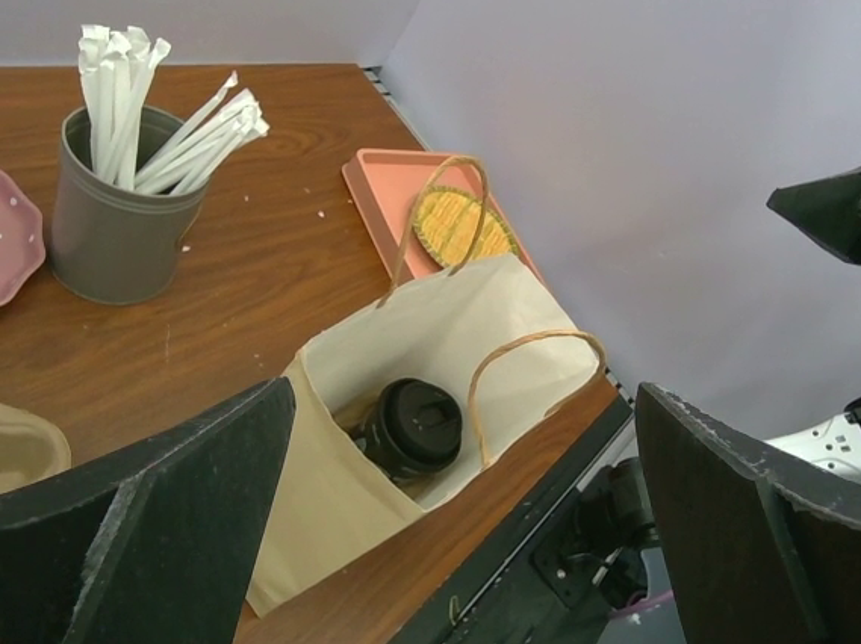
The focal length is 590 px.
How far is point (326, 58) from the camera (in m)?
0.944
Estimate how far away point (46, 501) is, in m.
0.073
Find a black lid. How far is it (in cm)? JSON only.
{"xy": [421, 416], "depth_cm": 52.1}
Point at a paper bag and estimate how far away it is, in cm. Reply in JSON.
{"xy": [445, 325], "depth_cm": 52.4}
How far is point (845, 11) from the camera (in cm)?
66.0
